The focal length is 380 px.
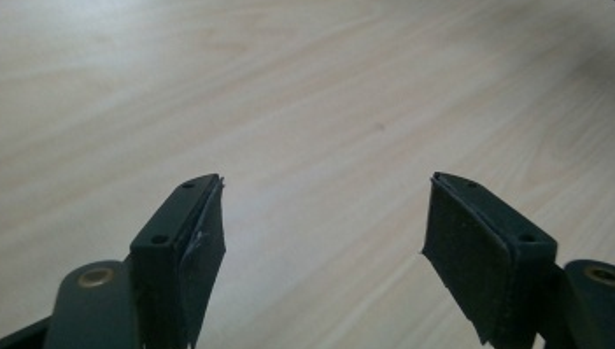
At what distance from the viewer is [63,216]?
0.152m

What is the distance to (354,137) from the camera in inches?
8.60

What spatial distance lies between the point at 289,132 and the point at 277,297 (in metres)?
0.089

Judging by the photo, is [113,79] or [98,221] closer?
[98,221]

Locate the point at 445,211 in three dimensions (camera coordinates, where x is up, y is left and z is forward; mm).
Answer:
(-9, -34, 94)

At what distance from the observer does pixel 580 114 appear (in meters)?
0.299

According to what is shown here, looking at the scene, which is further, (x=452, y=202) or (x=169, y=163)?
(x=169, y=163)

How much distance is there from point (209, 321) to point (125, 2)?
0.632 ft

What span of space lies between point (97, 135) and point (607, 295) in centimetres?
18.9

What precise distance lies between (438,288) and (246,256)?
0.305ft

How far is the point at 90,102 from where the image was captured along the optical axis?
18.2cm

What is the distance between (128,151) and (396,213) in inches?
5.36

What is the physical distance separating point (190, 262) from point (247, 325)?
3.47 inches

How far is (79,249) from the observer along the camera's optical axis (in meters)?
0.147

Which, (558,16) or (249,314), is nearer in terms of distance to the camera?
(249,314)

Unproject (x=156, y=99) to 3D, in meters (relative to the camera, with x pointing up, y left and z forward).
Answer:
(0.039, 0.079, 0.194)

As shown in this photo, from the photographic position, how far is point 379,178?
20.8 centimetres

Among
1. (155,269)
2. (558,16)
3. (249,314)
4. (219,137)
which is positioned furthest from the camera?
(558,16)

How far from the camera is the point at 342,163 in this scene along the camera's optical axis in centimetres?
20.6

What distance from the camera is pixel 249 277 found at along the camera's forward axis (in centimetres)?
16.1

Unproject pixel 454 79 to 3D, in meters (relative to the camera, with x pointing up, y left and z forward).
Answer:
(0.067, -0.104, 0.275)

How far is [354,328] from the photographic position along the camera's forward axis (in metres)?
0.162

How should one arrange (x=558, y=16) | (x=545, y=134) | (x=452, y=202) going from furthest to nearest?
(x=558, y=16)
(x=545, y=134)
(x=452, y=202)
